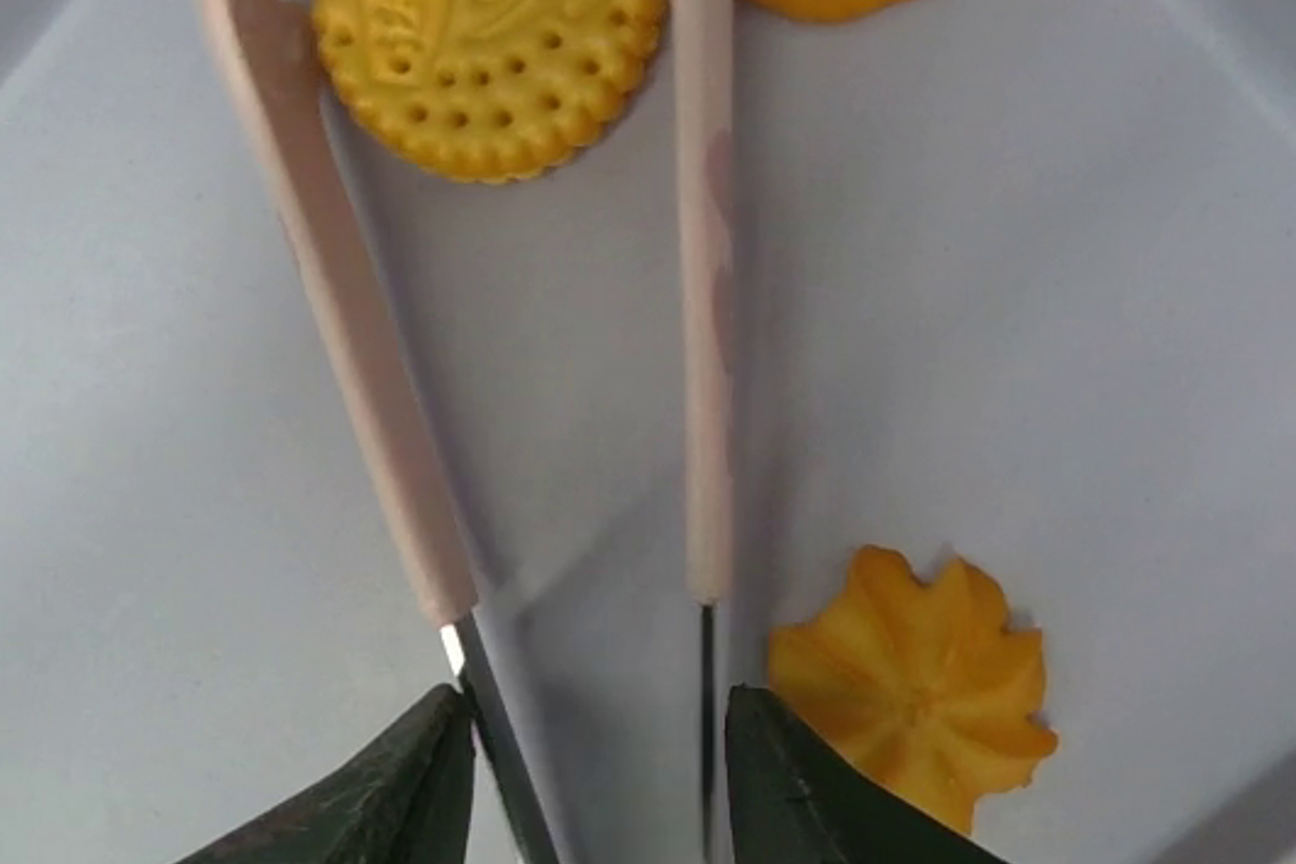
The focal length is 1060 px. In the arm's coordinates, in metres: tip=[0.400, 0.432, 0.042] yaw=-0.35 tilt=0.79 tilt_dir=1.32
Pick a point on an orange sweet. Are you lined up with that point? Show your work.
Orange sweet: pixel (909, 677)
Going straight down, the gripper lands at: (616, 684)
Error right in the picture ≈ 0.042 m
Error up in the picture ≈ 0.004 m
Picture right, in the arm's axes = (cos(yaw), sin(yaw)) = (cos(-0.35), sin(-0.35)) = (0.939, -0.343)
Picture up, in the arm's axes = (-sin(yaw), cos(yaw)) = (0.343, 0.939)
Move = error right · picture right + error up · picture up = 0.042 · (0.939, -0.343) + 0.004 · (0.343, 0.939) = (0.041, -0.011) m
Goal = tip + move = (0.400, 0.432) + (0.041, -0.011) = (0.441, 0.421) m
Distance to move = √(0.041² + (-0.011)²) = 0.042 m
Lined up (within 0.02 m)? 0.042 ≥ 0.02, so no
